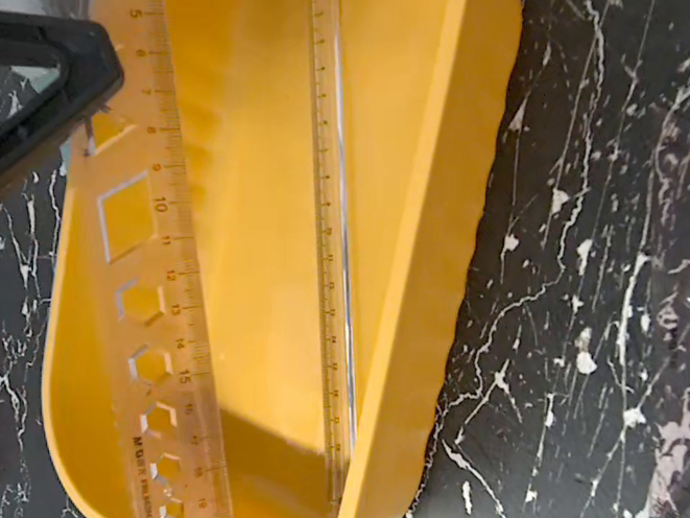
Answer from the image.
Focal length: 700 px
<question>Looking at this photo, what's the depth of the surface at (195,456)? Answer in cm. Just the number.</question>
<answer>24.0</answer>
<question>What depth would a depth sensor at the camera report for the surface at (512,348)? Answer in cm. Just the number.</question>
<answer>24.9</answer>
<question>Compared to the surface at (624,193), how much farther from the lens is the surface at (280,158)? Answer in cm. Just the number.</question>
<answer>9.0</answer>
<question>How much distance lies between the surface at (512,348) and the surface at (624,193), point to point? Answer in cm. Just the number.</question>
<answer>6.3</answer>
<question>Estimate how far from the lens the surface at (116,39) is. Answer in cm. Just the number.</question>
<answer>23.7</answer>
